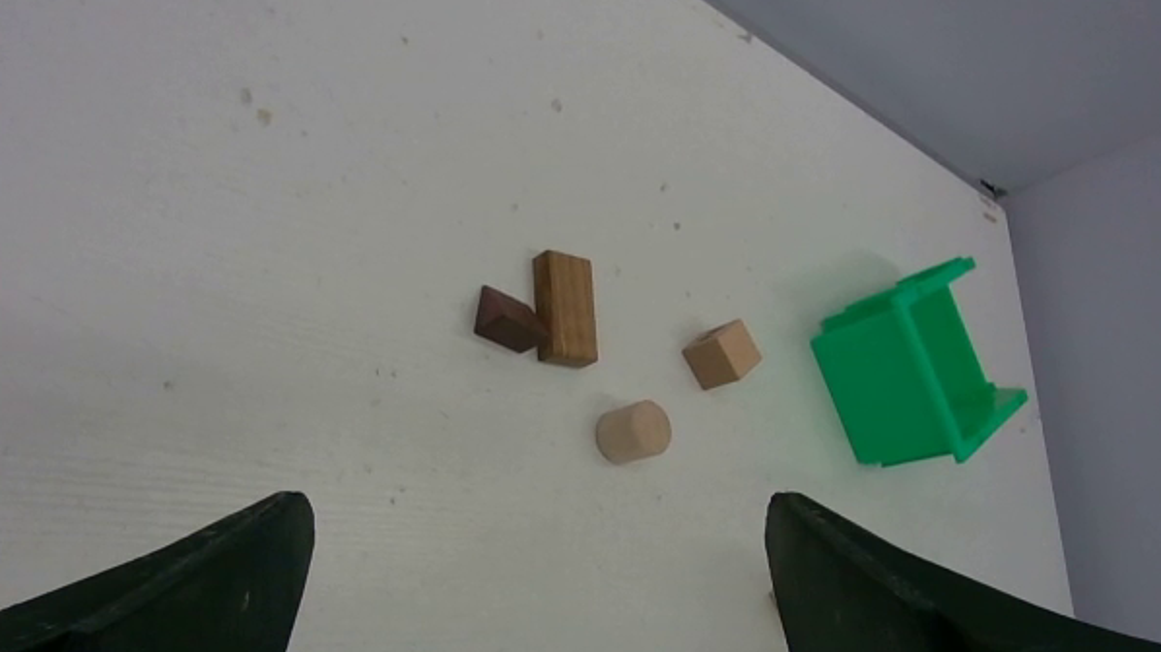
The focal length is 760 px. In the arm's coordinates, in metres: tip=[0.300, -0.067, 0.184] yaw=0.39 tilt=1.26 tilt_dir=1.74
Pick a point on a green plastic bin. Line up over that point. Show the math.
Green plastic bin: pixel (913, 392)
Spot straight below the gripper: (266, 618)
Gap right in the picture: about 0.385 m
Gap up in the picture: about 0.166 m
Picture right, in the arm's axes = (cos(yaw), sin(yaw)) = (cos(0.39), sin(0.39)) = (0.925, 0.380)
Picture up, in the arm's axes = (-sin(yaw), cos(yaw)) = (-0.380, 0.925)
Move = gap right * picture right + gap up * picture up = 0.385 * (0.925, 0.380) + 0.166 * (-0.380, 0.925) = (0.293, 0.300) m
Goal = tip + move = (0.300, -0.067) + (0.293, 0.300) = (0.593, 0.233) m
Length of the move = sqrt(0.293^2 + 0.300^2) = 0.419 m
Already lined up (within 0.02 m)? 0.419 >= 0.02, so no
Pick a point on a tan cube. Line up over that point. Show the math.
Tan cube: pixel (723, 354)
Spot straight below the gripper: (266, 618)
Gap right in the picture: about 0.231 m
Gap up in the picture: about 0.164 m
Picture right, in the arm's axes = (cos(yaw), sin(yaw)) = (cos(0.39), sin(0.39)) = (0.925, 0.380)
Picture up, in the arm's axes = (-sin(yaw), cos(yaw)) = (-0.380, 0.925)
Move = gap right * picture right + gap up * picture up = 0.231 * (0.925, 0.380) + 0.164 * (-0.380, 0.925) = (0.151, 0.239) m
Goal = tip + move = (0.300, -0.067) + (0.151, 0.239) = (0.451, 0.172) m
Length of the move = sqrt(0.151^2 + 0.239^2) = 0.283 m
Already lined up (within 0.02 m)? 0.283 >= 0.02, so no
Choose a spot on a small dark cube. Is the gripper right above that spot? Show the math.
Small dark cube: pixel (507, 321)
Spot straight below the gripper: (266, 618)
Gap right in the picture: about 0.089 m
Gap up in the picture: about 0.145 m
Picture right, in the arm's axes = (cos(yaw), sin(yaw)) = (cos(0.39), sin(0.39)) = (0.925, 0.380)
Picture up, in the arm's axes = (-sin(yaw), cos(yaw)) = (-0.380, 0.925)
Move = gap right * picture right + gap up * picture up = 0.089 * (0.925, 0.380) + 0.145 * (-0.380, 0.925) = (0.027, 0.168) m
Goal = tip + move = (0.300, -0.067) + (0.027, 0.168) = (0.327, 0.101) m
Length of the move = sqrt(0.027^2 + 0.168^2) = 0.170 m
Lined up (within 0.02 m)? 0.170 >= 0.02, so no
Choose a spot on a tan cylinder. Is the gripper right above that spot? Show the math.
Tan cylinder: pixel (635, 431)
Spot straight below the gripper: (266, 618)
Gap right in the picture: about 0.163 m
Gap up in the picture: about 0.102 m
Picture right, in the arm's axes = (cos(yaw), sin(yaw)) = (cos(0.39), sin(0.39)) = (0.925, 0.380)
Picture up, in the arm's axes = (-sin(yaw), cos(yaw)) = (-0.380, 0.925)
Move = gap right * picture right + gap up * picture up = 0.163 * (0.925, 0.380) + 0.102 * (-0.380, 0.925) = (0.112, 0.156) m
Goal = tip + move = (0.300, -0.067) + (0.112, 0.156) = (0.412, 0.089) m
Length of the move = sqrt(0.112^2 + 0.156^2) = 0.192 m
Lined up (within 0.02 m)? 0.192 >= 0.02, so no
